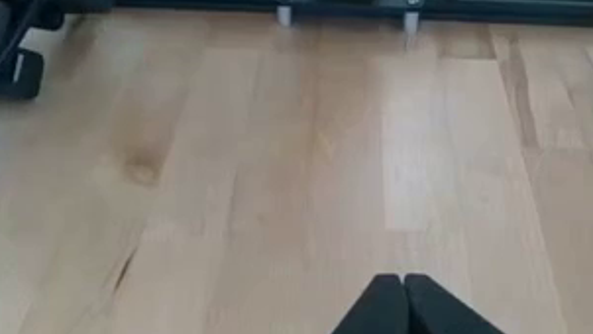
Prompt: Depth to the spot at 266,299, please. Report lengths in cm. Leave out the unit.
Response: 34.0

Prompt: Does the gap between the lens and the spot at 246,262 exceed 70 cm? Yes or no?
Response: no

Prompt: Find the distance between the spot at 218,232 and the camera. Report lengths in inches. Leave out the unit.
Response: 14.8

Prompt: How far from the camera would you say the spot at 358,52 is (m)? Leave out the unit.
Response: 0.526

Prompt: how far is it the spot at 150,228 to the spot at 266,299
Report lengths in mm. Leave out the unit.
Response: 86

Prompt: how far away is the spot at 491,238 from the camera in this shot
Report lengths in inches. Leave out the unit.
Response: 14.8

